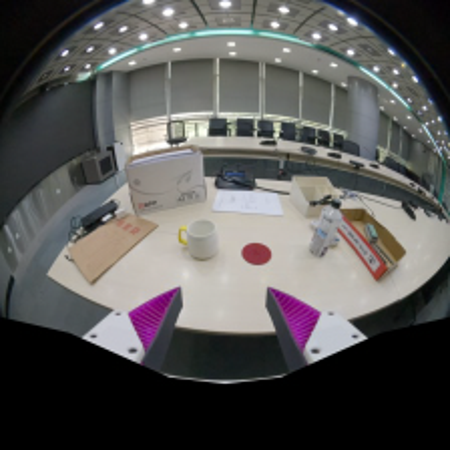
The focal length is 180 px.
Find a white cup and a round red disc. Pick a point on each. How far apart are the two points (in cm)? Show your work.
White cup: at (201, 242), depth ≈ 46.5 cm
Round red disc: at (254, 254), depth ≈ 52.5 cm
Gap in the image plane ≈ 15.6 cm
Depth gap = 52.5 - 46.5 = 6.0 cm
Distance = sqrt(gap in the image plane^2 + depth gap^2) = sqrt(15.6^2 + 6.0^2) = 16.7 cm
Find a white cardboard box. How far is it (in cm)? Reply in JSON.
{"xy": [165, 179], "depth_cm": 65.0}
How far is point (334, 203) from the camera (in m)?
0.423
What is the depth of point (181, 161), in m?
0.636
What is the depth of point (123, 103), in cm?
334.7
